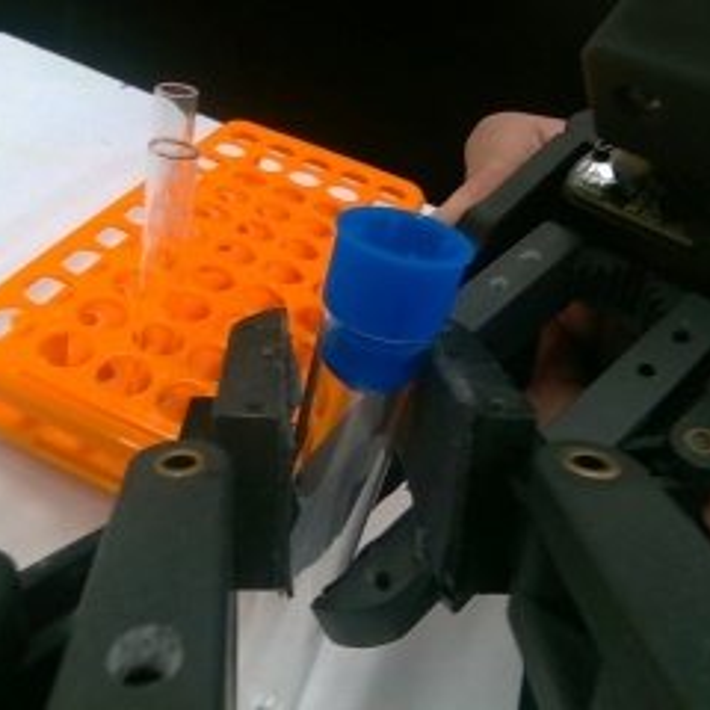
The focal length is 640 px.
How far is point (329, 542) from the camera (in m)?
0.094
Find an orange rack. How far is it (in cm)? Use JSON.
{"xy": [75, 391], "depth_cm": 20.0}
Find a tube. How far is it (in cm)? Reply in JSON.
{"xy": [362, 297], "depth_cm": 8.2}
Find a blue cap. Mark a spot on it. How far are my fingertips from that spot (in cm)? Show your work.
Where the fingertips would meet: at (334, 366), depth ≈ 11.2 cm
Blue cap: at (394, 332), depth ≈ 8.3 cm
Ahead = object depth − fingertip depth = 8.3 − 11.2 = -2.9 cm
Right of the fingertips ≈ 0.5 cm
Down from the fingertips ≈ -0.5 cm
Distance = √(ahead² + right² + down²) = √((-2.9)² + 0.5² + (-0.5)²) = 3.0 cm
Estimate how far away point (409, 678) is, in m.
0.206
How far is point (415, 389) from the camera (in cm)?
9.0
